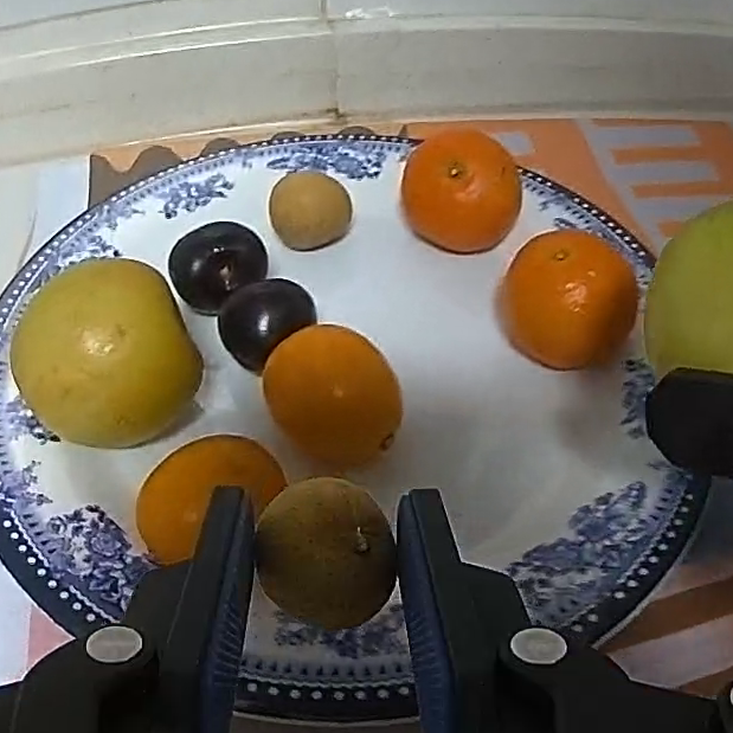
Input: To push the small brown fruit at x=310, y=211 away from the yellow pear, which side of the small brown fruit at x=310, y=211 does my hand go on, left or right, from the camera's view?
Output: left
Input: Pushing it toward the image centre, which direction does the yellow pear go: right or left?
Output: right
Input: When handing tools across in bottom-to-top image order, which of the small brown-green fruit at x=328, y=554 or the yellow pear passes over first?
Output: the small brown-green fruit
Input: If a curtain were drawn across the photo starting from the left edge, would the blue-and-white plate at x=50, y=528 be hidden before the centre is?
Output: yes
